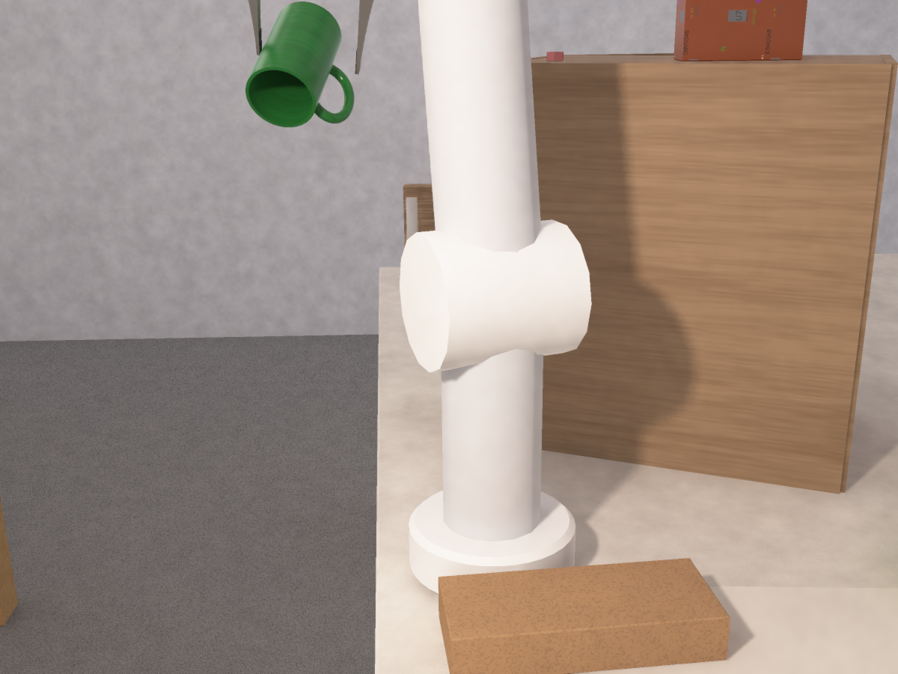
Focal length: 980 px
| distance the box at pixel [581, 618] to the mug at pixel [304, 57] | 58.5 cm |
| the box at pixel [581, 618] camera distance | 54.9 cm |
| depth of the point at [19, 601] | 219.9 cm |
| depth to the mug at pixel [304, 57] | 90.4 cm |
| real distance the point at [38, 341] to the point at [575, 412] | 366.7 cm |
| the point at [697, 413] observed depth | 77.7 cm |
